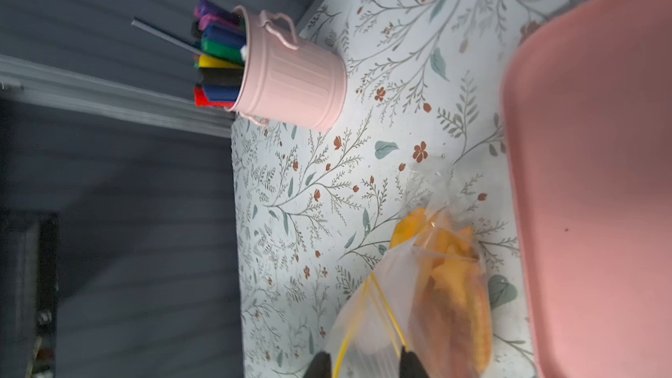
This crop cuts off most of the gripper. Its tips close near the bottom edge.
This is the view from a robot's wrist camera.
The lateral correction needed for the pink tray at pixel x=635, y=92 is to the right.
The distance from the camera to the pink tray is 6in.
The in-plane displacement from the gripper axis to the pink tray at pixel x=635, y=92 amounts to 5in to the right and 3in up.
